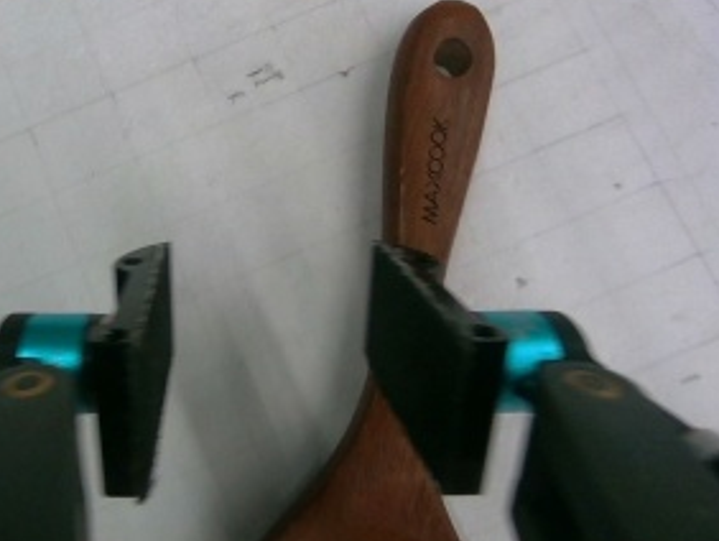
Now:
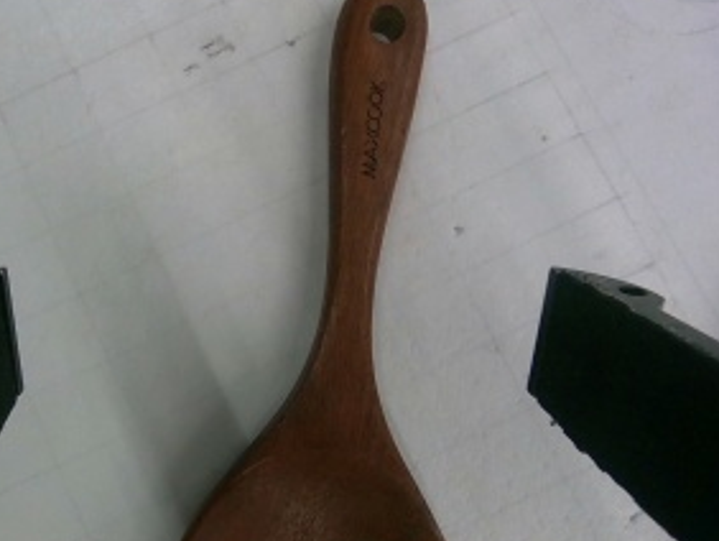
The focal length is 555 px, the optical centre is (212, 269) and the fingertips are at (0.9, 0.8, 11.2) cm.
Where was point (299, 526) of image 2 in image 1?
out of view
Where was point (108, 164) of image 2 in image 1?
[144, 194]
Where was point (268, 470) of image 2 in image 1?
out of view
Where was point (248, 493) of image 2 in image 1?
out of view
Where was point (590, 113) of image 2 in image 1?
[669, 160]
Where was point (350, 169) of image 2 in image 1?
[409, 213]
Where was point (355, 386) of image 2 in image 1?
[408, 455]
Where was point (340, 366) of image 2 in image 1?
[391, 431]
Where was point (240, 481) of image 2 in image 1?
out of view
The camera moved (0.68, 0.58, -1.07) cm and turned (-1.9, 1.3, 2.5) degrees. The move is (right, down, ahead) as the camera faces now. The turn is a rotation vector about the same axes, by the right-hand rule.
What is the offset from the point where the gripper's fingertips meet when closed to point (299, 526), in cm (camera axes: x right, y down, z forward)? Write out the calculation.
Same point in image 1: out of view, so can't triangulate
Estimated depth ≈ 13.0 cm
Right of the camera = (x − centre x) × depth / focal length = (299 − 212) × 13.0 / 555 = 2.0 cm
Down from the camera = (y − centre y) × depth / focal length = (526 − 269) × 13.0 / 555 = 6.0 cm
Offset = (right, down, depth) − fingertips = (2.0, 6.0, 13.0) − (0.9, 0.8, 11.2) = (1.1, 5.2, 1.8) cm
Would closing now pinch that exact spot? no
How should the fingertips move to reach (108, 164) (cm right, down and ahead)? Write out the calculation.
Same point in image 1: (144, 194)
Lens distortion: small
Without the rotation = (144, 194) rotated by (1.9, -1.3, -2.5) degrees = (127, 178)
Shift in x = 127 − 108 = 19 px
Pixels from centre = 127 − 212 = -85 px
Depth = (focal length × move right − pixels from centre × move ahead) / shift = (555 × 0.68 − (-85) × (-1.07)) / 19 = (377.4 − 90.95) / 19 = 286.45 / 19 = 15.1 cm
Right of the camera = (x − centre x) × depth / focal length = (108 − 212) × 15.1 / 555 = -2.8 cm
Down from the camera = (y − centre y) × depth / focal length = (164 − 269) × 15.1 / 555 = -2.9 cm
Offset = (right, down, depth) − fingertips = (-2.8, -2.9, 15.1) − (0.9, 0.8, 11.2) = (-3.7, -3.7, 3.9) cm
Would closing now pinch that exact spot? no
